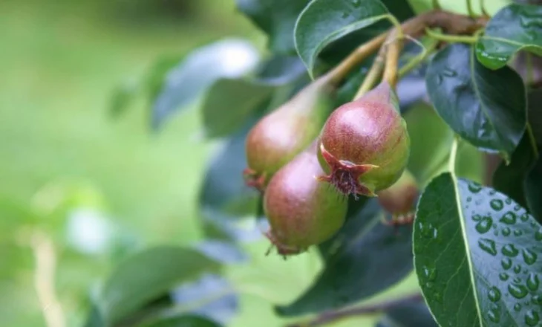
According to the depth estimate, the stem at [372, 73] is 34.3 cm from the camera.
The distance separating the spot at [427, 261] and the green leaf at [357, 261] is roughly 9.6 cm.
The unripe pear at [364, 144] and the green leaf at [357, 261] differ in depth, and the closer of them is the unripe pear.
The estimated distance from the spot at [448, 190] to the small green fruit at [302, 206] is 5.1 cm.
